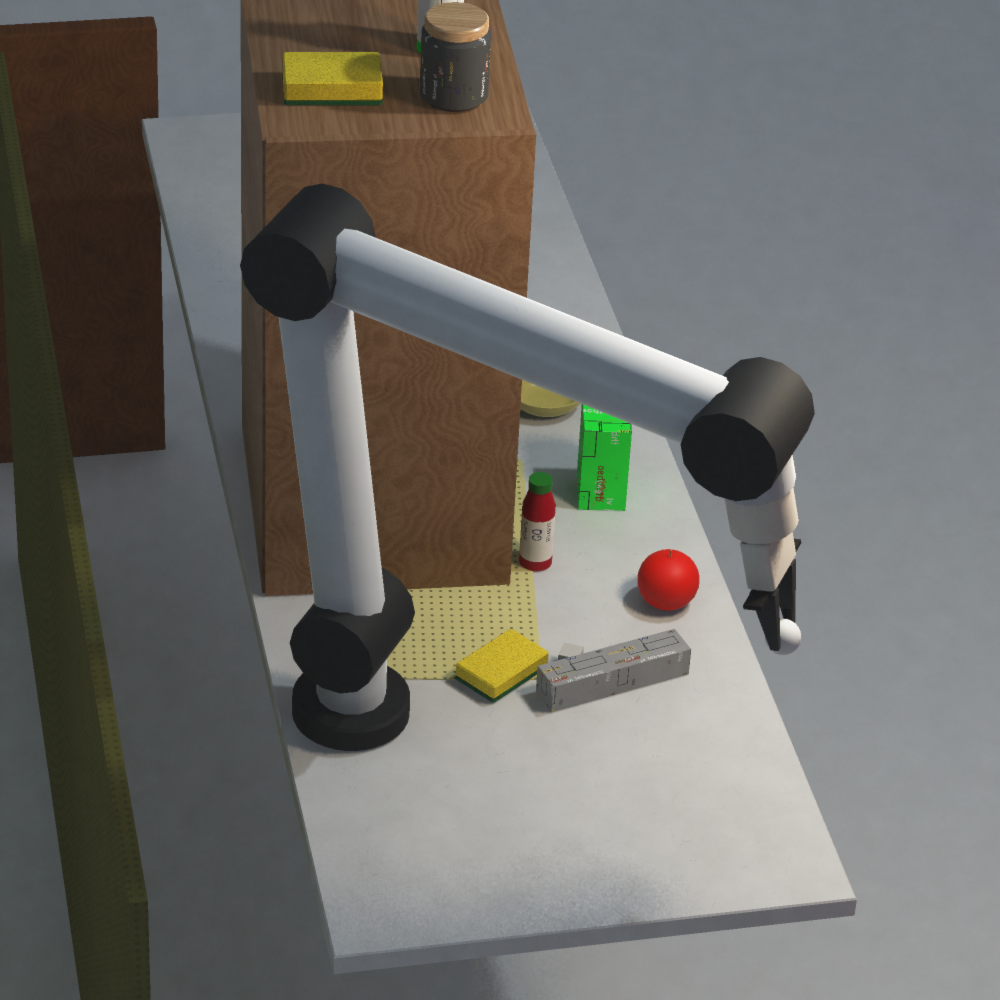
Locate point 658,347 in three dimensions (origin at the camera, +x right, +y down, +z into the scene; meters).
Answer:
(0.295, -0.284, 6.145)

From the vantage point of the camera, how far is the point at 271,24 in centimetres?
397.8

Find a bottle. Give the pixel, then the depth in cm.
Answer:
(537, 524), 416.5 cm

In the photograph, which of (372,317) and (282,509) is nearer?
(372,317)

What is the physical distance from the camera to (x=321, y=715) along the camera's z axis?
391.4 centimetres

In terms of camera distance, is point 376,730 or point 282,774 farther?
point 282,774

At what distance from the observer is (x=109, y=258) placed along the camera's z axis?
555.4 centimetres

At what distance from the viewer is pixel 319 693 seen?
3.931m

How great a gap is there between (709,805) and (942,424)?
2.243 metres

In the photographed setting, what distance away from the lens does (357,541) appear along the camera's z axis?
3.781 m

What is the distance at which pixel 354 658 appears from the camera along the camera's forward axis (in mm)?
3835

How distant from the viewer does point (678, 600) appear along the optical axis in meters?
4.124

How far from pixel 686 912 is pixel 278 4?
120.7 cm

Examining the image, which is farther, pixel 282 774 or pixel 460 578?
pixel 282 774

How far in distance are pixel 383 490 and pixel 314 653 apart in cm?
29.5

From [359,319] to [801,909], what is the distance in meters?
0.864

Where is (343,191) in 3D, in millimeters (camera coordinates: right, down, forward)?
(-171, -338, 3616)

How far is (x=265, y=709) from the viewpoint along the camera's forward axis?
5265mm
